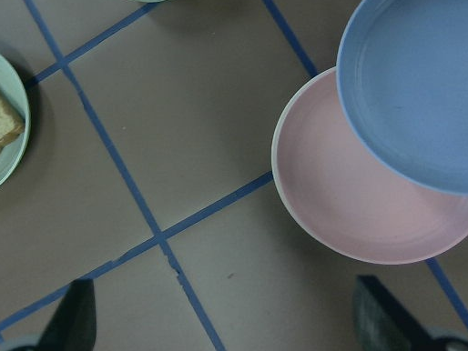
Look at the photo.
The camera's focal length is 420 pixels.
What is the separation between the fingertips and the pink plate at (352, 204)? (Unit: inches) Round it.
About 13 inches
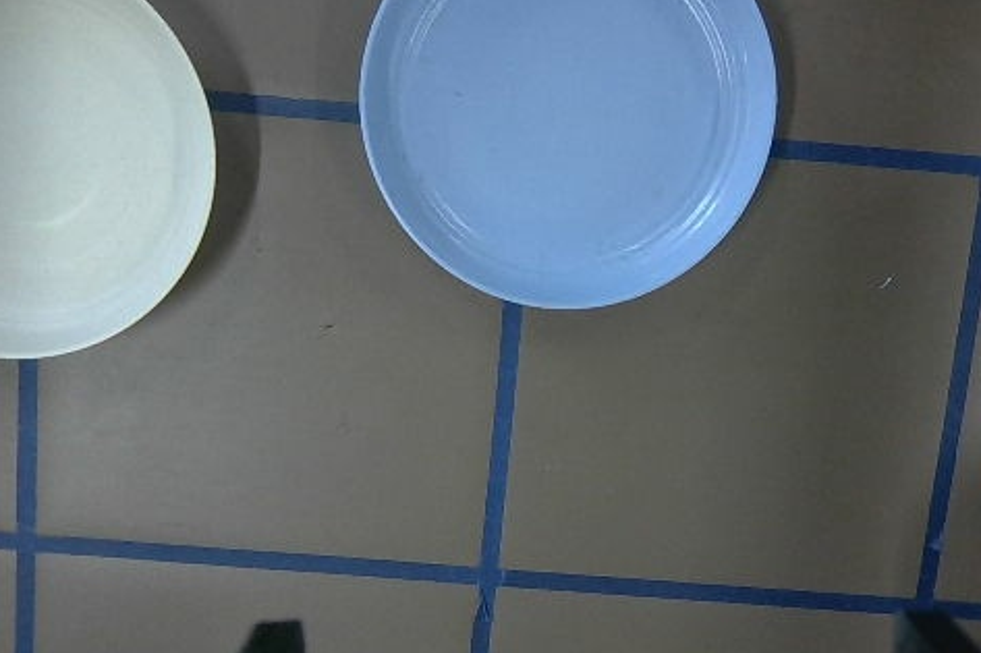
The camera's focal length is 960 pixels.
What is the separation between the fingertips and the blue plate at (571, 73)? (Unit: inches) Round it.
About 14 inches
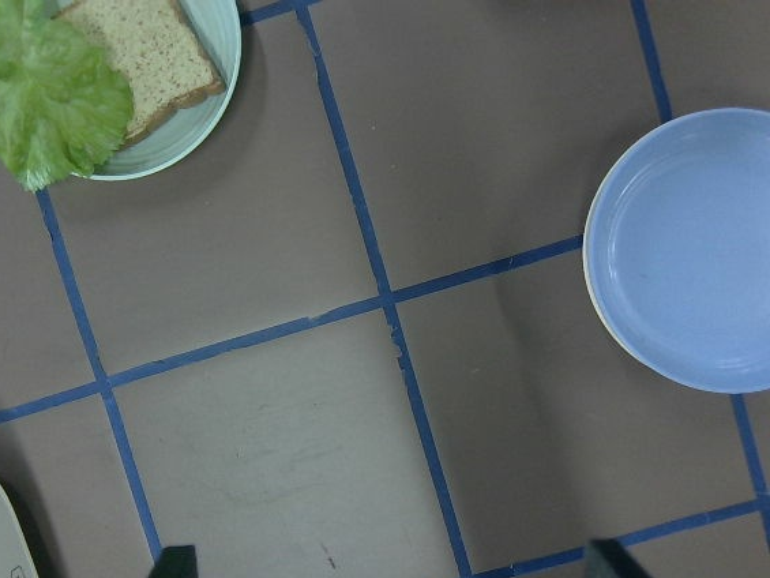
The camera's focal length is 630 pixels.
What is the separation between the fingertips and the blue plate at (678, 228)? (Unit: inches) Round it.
About 17 inches
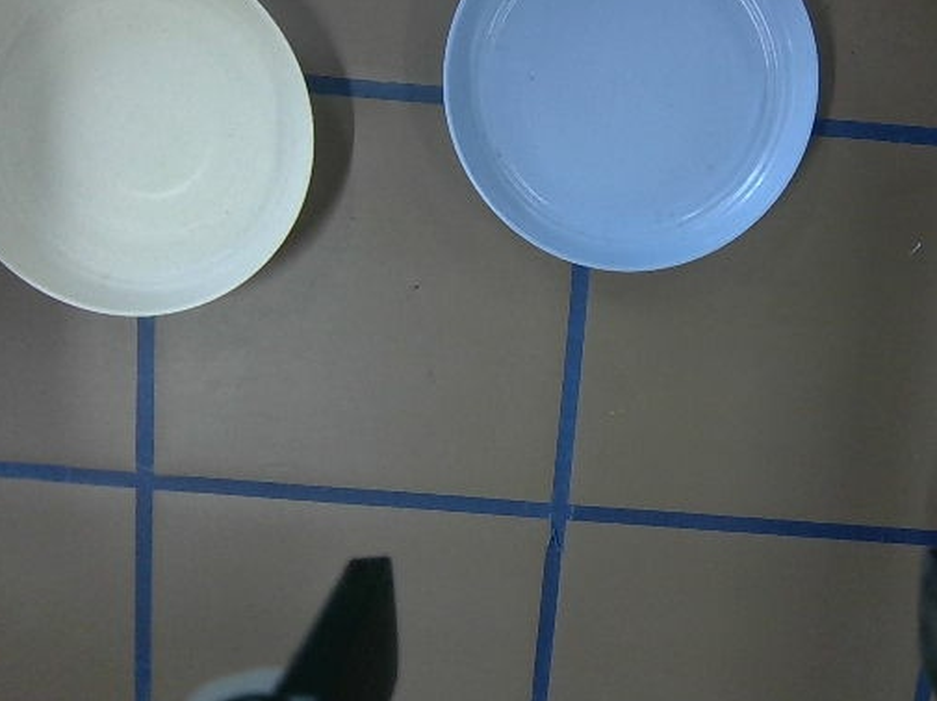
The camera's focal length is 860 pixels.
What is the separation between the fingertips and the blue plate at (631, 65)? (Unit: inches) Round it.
About 14 inches
